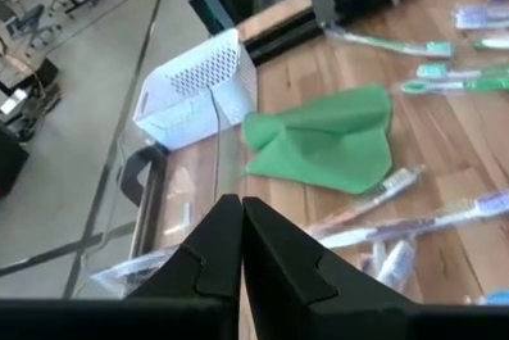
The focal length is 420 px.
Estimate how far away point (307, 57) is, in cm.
68.8
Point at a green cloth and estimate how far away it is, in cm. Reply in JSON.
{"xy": [321, 141], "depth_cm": 51.2}
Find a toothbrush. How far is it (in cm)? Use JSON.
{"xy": [498, 203], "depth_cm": 36.2}
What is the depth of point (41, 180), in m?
3.34
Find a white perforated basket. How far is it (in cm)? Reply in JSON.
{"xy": [213, 69], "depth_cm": 73.1}
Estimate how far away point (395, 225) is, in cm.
40.2
